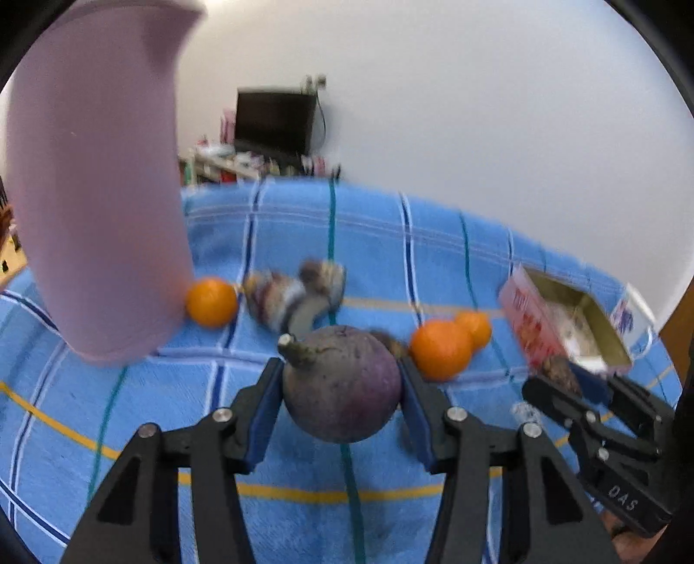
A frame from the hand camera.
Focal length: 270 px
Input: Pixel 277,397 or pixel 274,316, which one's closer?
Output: pixel 277,397
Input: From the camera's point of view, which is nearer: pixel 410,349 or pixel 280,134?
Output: pixel 410,349
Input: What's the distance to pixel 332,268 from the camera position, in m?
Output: 0.210 metres
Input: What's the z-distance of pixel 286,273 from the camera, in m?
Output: 0.239 metres
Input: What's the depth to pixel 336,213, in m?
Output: 0.258 metres
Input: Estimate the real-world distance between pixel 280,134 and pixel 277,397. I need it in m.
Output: 1.792 metres
